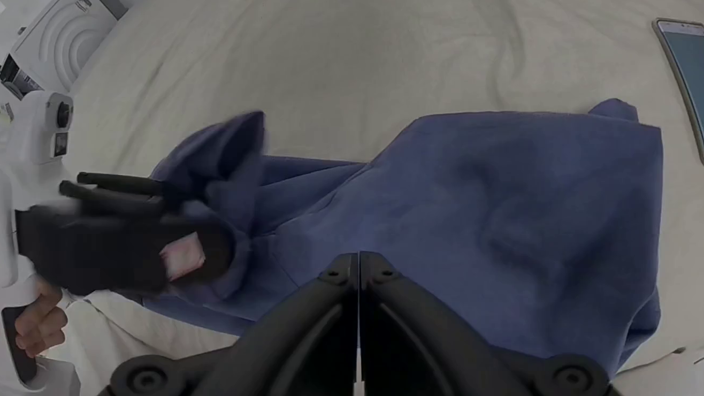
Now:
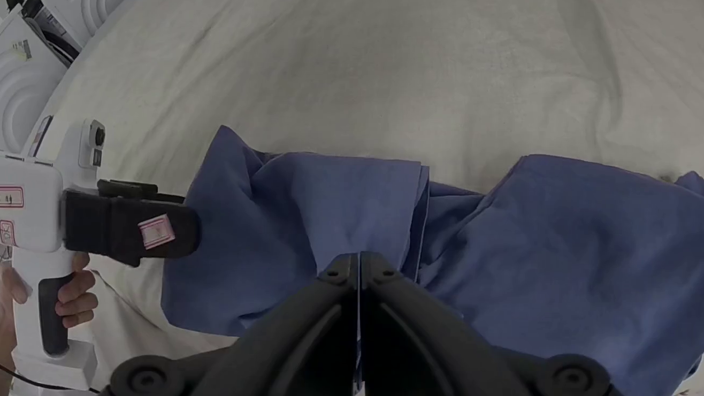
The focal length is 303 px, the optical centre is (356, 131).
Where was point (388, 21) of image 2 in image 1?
[300, 28]
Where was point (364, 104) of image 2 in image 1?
[276, 105]
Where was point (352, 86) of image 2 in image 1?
[267, 92]
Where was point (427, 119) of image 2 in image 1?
[328, 107]
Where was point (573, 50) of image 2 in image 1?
[473, 12]
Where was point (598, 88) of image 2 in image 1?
[500, 42]
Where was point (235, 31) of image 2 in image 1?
[180, 64]
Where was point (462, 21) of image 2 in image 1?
[365, 12]
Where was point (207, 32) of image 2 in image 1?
[158, 70]
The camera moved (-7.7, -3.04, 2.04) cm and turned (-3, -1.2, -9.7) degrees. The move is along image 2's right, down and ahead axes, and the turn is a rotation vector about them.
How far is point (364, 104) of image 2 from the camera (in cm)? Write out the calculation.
Match in image 1: (276, 105)
Lens distortion: small
With the camera's turn undone = (276, 105) rotated by (3, 1.2, 9.7) degrees = (289, 77)
Parallax in x = 289 - 364 = -75 px
Pixels from centre = 289 - 356 = -67 px
Depth = (focal length × move right - pixels from centre × move ahead) / parallax = (303 × (-7.7) - (-67) × 2.04) / (-75) = (-2333.1 - (-136.68)) / (-75) = -2196.42 / (-75) = 29.3 cm
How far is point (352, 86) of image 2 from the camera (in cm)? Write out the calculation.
Match in image 1: (267, 92)
Lens distortion: small
With the camera's turn undone = (267, 92) rotated by (3, 1.2, 9.7) degrees = (282, 62)
Parallax in x = 282 - 352 = -70 px
Pixels from centre = 282 - 356 = -74 px
Depth = (focal length × move right - pixels from centre × move ahead) / parallax = (303 × (-7.7) - (-74) × 2.04) / (-70) = (-2333.1 - (-150.96)) / (-70) = -2182.14 / (-70) = 31.2 cm
